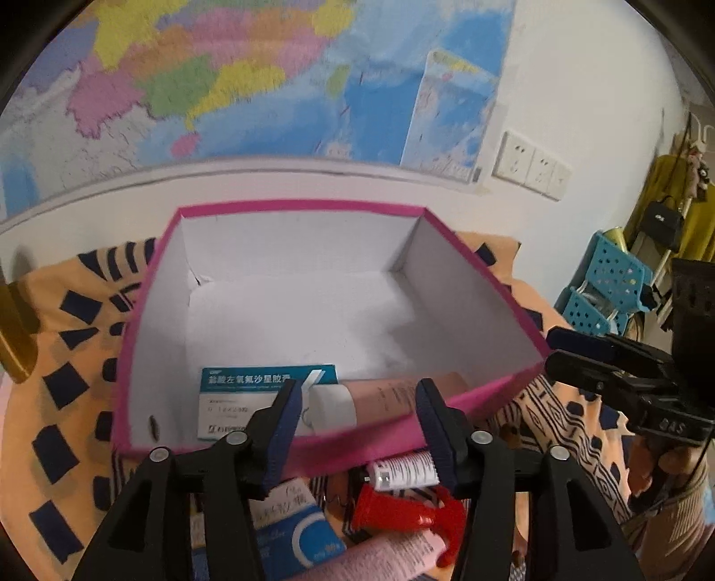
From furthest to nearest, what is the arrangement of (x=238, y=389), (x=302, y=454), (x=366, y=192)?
1. (x=366, y=192)
2. (x=238, y=389)
3. (x=302, y=454)

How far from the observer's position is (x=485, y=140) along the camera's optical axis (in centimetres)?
33.0

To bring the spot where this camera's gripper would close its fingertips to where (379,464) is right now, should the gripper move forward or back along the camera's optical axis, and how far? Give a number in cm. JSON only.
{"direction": "forward", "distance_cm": 5.1}

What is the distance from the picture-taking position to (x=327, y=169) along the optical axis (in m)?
0.30

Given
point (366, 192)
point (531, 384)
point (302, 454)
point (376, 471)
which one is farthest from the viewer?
point (366, 192)

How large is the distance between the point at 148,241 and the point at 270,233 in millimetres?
159

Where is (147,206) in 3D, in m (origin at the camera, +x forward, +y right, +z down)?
(0.244, -0.260, -0.133)

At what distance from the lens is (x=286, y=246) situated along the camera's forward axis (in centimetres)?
30.2

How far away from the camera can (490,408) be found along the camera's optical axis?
0.20 metres

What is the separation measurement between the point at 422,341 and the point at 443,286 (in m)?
0.07

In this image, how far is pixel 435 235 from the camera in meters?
0.31

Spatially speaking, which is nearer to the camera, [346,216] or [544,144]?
[346,216]

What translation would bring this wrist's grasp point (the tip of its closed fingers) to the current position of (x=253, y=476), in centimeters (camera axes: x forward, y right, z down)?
(-6.6, -3.0, 1.1)

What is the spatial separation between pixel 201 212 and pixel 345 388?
8.81 inches

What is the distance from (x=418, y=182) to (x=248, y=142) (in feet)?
0.78

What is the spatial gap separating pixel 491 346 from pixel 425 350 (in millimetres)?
75

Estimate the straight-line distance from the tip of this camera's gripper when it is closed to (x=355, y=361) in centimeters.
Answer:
13.7

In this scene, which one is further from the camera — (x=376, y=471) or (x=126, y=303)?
(x=126, y=303)

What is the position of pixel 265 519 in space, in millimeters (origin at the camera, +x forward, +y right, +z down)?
(130, -58, 129)

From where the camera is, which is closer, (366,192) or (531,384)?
(531,384)

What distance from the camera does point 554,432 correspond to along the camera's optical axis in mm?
237

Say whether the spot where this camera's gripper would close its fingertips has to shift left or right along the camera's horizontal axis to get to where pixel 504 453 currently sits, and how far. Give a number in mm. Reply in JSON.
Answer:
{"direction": "right", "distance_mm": 43}

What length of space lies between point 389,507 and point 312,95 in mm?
388

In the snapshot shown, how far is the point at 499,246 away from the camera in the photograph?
45.6 centimetres

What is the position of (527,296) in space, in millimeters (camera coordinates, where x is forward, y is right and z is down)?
(446, 316, -33)

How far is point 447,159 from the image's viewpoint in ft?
1.12

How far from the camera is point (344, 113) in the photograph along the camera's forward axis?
0.854 feet
